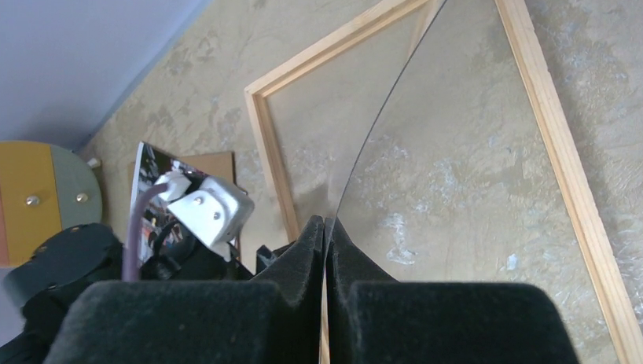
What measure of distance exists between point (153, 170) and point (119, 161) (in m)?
0.139

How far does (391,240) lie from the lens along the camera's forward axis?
386mm

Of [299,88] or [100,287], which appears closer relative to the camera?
[100,287]

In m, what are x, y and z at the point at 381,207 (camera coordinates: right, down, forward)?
(0.069, 0.029, 0.392)

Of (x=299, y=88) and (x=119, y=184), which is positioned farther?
(x=119, y=184)

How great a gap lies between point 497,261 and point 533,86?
0.543ft

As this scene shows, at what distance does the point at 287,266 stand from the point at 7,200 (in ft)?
2.441

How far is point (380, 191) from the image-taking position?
39.1 cm

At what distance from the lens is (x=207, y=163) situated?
1.803 ft

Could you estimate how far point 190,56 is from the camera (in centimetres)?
56.8

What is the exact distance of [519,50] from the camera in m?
0.301

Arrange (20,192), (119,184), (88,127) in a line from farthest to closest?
(88,127) → (119,184) → (20,192)

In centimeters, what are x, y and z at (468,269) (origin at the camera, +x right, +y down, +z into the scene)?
(14.9, 8.9, 34.2)

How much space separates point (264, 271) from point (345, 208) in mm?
335

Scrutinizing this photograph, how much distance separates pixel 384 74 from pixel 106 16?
45.0 centimetres

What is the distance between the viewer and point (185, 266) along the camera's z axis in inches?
12.18

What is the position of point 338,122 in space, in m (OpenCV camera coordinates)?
(0.021, -0.073, 0.418)

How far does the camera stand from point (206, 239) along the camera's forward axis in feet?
0.886

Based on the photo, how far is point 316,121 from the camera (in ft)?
1.431

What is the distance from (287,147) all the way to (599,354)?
1.280 feet

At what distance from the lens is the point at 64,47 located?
559 millimetres

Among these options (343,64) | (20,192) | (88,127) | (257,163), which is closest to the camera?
(343,64)

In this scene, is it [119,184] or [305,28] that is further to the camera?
[119,184]
